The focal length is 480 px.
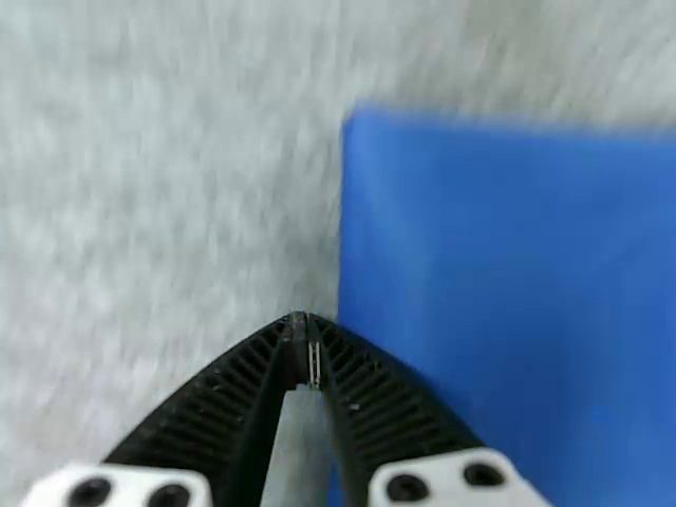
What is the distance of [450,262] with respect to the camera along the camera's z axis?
4.89 inches

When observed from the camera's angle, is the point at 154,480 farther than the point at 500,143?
No

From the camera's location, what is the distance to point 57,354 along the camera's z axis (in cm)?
12.6

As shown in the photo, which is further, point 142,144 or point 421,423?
point 142,144

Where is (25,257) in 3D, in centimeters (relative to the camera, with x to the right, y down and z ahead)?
(-7.7, 0.2, 12.3)

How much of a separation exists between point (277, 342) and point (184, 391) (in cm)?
2.8

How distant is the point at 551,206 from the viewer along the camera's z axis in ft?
0.417

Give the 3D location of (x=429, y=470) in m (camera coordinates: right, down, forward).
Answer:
(0.016, 0.035, 0.075)

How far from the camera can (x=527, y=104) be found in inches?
5.29

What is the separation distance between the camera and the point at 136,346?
127 mm

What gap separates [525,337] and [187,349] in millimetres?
90

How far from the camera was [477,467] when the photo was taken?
7.7 cm

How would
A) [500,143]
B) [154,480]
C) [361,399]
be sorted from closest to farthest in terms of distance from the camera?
[154,480] → [361,399] → [500,143]

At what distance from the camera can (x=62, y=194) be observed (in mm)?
123

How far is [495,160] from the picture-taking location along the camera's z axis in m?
0.124

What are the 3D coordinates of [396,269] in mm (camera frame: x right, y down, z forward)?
(18, 6, 122)

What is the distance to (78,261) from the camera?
0.409ft

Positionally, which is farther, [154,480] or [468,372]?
[468,372]

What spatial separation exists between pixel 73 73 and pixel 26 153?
2.3 centimetres

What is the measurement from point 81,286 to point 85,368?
0.071 feet

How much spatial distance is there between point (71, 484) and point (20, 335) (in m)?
0.068

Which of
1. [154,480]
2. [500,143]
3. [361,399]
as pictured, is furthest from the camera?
[500,143]
